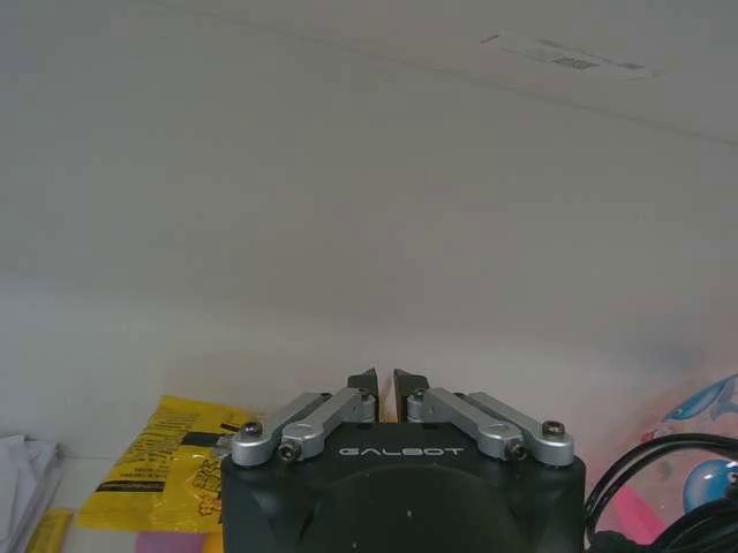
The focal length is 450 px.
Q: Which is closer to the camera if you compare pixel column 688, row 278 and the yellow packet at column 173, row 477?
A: The yellow packet at column 173, row 477, I think.
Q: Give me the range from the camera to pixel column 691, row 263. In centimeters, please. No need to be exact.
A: I'd estimate 35 centimeters.
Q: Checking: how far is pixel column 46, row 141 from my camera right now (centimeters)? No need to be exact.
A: Depth: 27 centimeters.
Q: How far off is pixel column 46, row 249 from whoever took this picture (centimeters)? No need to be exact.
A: Depth: 29 centimeters.
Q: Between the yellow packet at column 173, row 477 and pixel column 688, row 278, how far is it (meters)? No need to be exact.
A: roughly 0.40 meters
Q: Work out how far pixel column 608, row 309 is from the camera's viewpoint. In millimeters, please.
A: The camera is 354 millimeters from pixel column 608, row 309.
